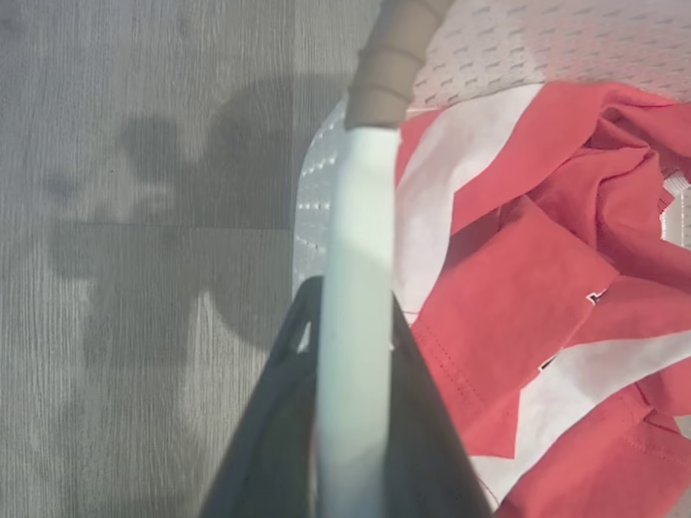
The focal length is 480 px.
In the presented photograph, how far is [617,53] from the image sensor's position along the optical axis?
0.172m

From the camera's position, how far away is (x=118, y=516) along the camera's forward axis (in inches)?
17.07

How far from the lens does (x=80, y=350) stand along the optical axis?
0.415 metres

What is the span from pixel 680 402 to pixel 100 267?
419mm

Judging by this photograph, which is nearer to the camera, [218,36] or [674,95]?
[674,95]

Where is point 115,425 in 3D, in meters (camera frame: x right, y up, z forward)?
(-0.202, -0.146, 0.428)

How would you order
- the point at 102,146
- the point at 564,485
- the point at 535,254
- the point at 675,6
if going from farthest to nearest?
1. the point at 102,146
2. the point at 564,485
3. the point at 535,254
4. the point at 675,6

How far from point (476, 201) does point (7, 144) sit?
397mm

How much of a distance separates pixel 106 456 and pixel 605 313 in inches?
16.75

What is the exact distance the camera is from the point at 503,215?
7.42 inches

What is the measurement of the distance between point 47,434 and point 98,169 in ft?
0.754

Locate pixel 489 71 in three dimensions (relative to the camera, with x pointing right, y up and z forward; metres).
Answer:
(0.054, 0.070, 0.173)

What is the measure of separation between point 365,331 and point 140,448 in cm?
43.8

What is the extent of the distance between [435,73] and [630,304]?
111 millimetres

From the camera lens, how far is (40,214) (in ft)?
1.311

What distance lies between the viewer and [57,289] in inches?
16.02

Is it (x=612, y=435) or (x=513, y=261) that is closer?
(x=513, y=261)

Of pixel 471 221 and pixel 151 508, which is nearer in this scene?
pixel 471 221

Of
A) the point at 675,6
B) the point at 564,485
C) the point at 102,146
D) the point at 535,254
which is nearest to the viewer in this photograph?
the point at 675,6

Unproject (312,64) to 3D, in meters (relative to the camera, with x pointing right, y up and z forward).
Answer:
(-0.033, 0.190, 0.455)

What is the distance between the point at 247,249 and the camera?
45.4 cm

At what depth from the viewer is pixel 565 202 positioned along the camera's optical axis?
7.37 inches

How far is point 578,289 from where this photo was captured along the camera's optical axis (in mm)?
171
